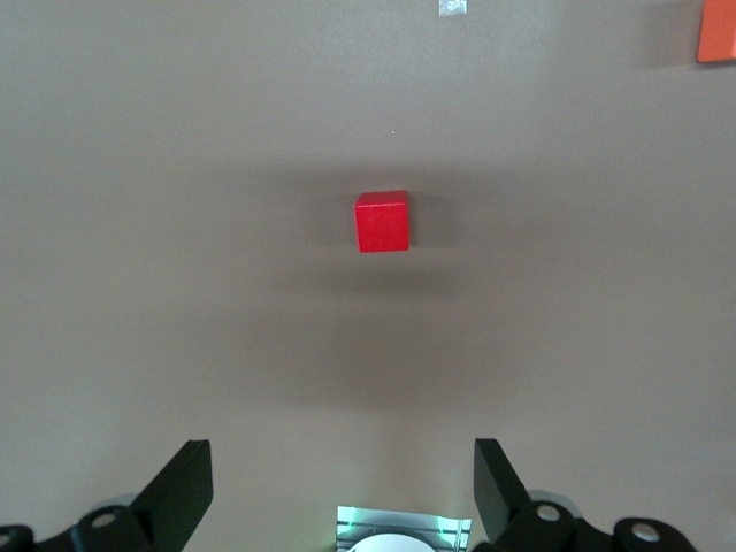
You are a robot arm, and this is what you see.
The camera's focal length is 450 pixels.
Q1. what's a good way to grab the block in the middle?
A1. pinch it by opposite sides

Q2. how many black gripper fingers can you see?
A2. there are two black gripper fingers.

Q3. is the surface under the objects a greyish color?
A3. yes, the surface is greyish.

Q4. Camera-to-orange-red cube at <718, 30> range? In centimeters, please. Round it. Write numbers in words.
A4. thirty-seven centimetres

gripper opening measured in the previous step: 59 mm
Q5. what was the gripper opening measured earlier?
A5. 59 mm

